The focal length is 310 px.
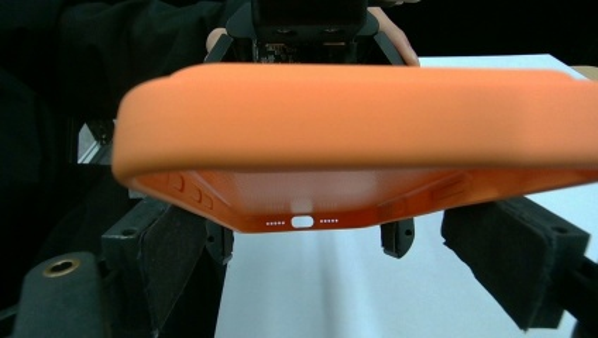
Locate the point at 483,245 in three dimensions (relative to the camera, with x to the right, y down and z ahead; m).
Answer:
(0.049, 0.021, 0.081)

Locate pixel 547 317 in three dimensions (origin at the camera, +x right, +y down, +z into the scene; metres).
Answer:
(0.056, 0.033, 0.068)

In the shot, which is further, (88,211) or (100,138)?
(100,138)

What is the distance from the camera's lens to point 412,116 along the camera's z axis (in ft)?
0.127

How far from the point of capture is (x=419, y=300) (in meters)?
0.216

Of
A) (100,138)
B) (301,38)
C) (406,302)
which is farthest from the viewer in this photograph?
(100,138)

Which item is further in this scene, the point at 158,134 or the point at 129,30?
the point at 129,30

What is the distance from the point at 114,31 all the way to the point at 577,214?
17.41 inches

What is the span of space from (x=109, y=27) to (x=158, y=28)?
4.8cm

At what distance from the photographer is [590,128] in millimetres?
40

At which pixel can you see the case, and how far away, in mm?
(353, 119), 38 mm

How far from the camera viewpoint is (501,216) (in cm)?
7.5

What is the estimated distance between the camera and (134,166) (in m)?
0.037

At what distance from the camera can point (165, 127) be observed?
0.122ft

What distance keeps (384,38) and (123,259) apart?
141 millimetres

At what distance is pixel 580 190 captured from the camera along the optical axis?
292mm

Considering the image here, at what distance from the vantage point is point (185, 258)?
85 mm

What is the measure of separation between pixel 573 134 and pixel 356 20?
10.1 centimetres
